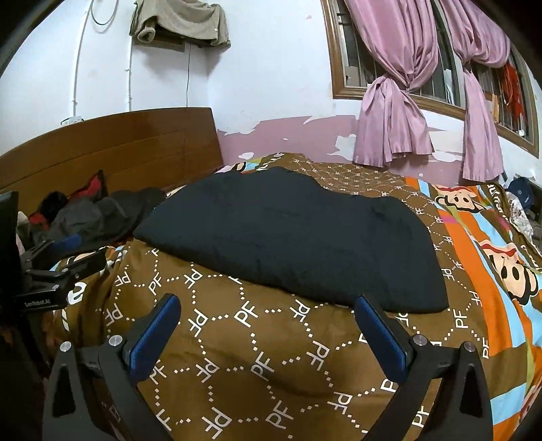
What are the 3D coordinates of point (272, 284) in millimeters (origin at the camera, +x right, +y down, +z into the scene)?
(7, 67, 285)

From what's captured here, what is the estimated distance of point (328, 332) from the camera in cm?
24.1

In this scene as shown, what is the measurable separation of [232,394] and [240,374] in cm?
2.9

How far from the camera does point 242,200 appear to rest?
333 millimetres

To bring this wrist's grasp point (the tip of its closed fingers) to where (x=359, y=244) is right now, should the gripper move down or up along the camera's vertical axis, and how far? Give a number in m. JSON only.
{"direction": "up", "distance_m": 0.026}

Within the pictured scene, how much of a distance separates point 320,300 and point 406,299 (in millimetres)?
121

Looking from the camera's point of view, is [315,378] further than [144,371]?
Yes

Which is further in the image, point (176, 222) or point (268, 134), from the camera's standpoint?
point (268, 134)

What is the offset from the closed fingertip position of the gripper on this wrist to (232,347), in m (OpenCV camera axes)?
(-0.043, 0.098, 0.096)

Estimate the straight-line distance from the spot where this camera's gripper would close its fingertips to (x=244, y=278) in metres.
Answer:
0.172

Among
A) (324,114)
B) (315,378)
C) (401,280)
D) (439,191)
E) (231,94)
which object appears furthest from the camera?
(231,94)

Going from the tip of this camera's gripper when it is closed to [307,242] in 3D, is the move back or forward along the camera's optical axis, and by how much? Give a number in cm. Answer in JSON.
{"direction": "forward", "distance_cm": 13.7}

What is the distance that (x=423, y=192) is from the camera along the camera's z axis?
0.763m

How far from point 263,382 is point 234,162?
1.504m

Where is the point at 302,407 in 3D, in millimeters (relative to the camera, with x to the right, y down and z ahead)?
(40, 189, 170)

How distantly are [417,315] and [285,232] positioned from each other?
0.225 m

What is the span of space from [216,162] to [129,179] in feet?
2.332

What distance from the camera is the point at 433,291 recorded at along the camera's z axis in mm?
207

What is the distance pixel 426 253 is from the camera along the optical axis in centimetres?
24.0

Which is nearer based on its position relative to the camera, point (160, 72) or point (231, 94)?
point (160, 72)

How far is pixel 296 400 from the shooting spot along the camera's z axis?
17.9 cm

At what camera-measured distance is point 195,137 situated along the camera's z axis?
1173mm

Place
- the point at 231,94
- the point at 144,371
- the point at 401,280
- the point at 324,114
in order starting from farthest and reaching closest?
the point at 231,94 > the point at 324,114 > the point at 401,280 > the point at 144,371

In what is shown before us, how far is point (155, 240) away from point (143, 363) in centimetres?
30.7

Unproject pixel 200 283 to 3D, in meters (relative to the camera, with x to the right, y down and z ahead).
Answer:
(-0.099, 0.071, 0.294)

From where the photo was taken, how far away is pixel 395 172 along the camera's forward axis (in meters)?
1.039

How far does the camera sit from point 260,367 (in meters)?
0.208
